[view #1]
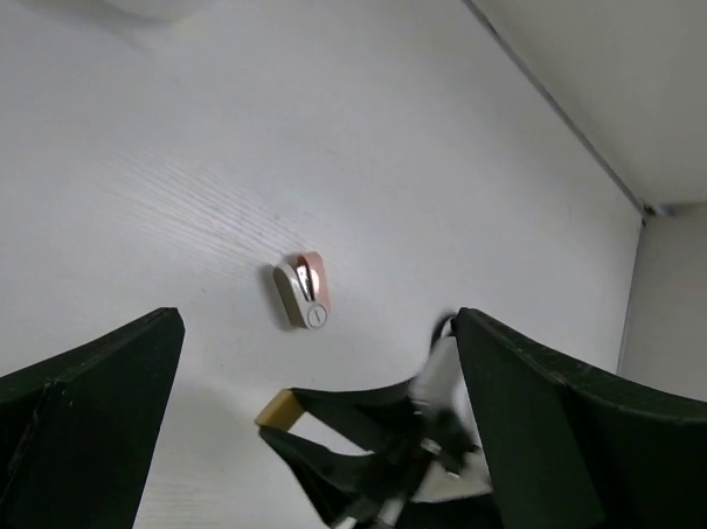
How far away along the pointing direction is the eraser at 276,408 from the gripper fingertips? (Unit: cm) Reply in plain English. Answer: Roughly 4.3 cm ahead of the tips.
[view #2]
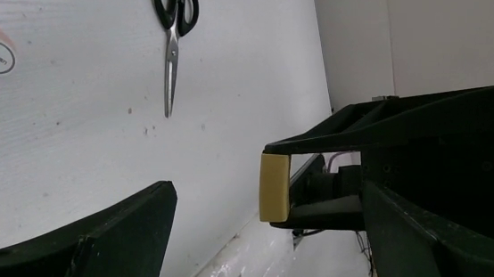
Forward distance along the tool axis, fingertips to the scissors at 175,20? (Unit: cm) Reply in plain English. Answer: Roughly 27.2 cm.
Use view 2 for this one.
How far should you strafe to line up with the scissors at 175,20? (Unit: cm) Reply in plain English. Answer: Looks like 11.1 cm to the left.
